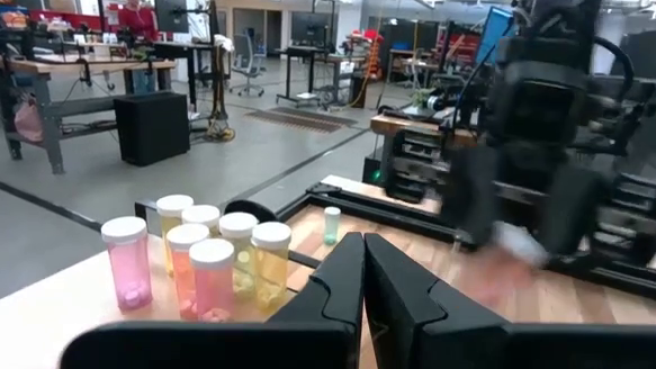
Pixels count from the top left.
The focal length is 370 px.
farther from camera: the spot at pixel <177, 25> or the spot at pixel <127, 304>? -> the spot at pixel <177, 25>
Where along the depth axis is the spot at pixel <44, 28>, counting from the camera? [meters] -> roughly 3.18 m
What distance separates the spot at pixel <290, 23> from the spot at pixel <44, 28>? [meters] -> roughly 2.98 m
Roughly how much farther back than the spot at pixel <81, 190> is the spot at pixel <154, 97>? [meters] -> roughly 0.50 m
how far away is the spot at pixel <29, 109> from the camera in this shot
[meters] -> roughly 2.95 m
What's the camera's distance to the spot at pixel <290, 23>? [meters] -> roughly 5.25 m
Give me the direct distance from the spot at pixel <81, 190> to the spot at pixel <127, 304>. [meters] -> roughly 2.91 m
